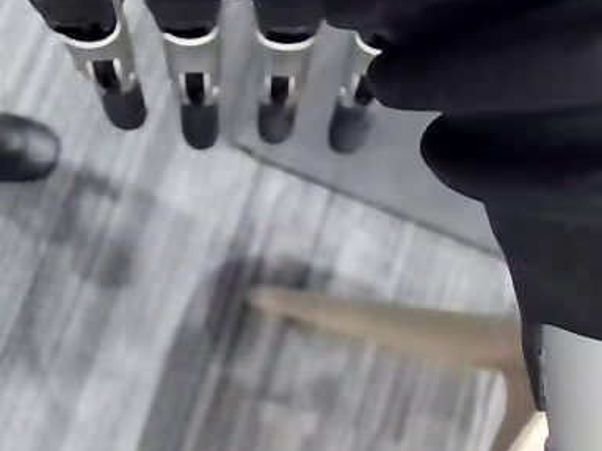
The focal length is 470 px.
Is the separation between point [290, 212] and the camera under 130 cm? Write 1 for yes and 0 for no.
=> 1
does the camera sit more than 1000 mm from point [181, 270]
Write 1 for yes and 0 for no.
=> 0
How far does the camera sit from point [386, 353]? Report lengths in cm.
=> Estimated at 61 cm.
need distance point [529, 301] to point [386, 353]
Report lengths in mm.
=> Just about 553 mm.
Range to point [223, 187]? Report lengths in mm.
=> The camera is 556 mm from point [223, 187].
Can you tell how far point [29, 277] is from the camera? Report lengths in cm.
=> Its depth is about 46 cm.
